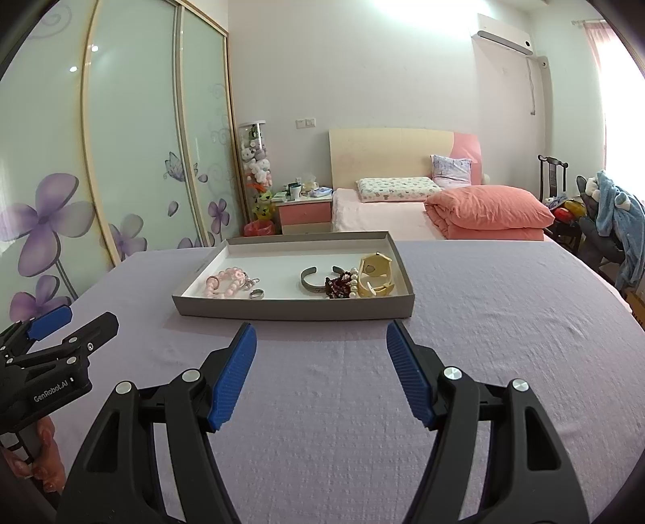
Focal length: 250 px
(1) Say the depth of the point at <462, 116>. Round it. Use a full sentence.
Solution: The camera is separated from the point at <462, 116> by 1.77 meters.
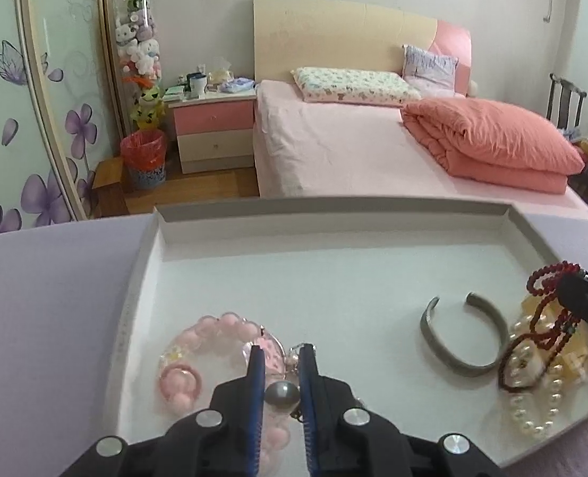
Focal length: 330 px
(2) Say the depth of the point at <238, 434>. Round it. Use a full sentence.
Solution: The camera is separated from the point at <238, 434> by 0.07 meters.
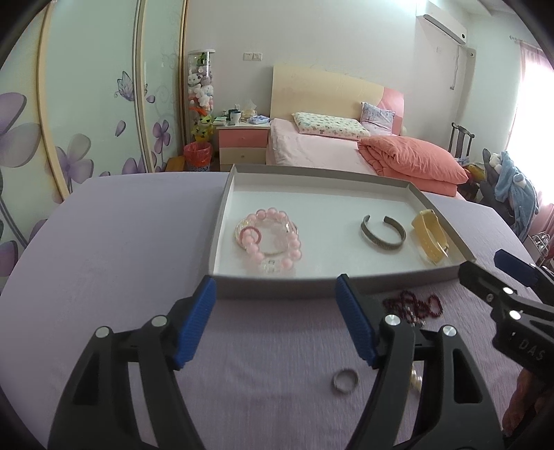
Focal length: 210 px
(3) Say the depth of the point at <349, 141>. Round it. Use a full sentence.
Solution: The camera is separated from the point at <349, 141> by 1.57 meters.
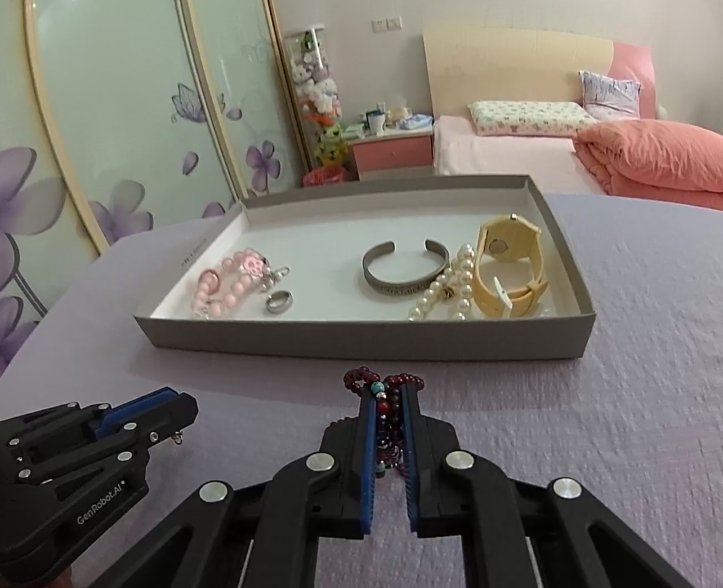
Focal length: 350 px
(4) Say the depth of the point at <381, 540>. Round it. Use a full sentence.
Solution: The camera is separated from the point at <381, 540> by 0.12 meters.
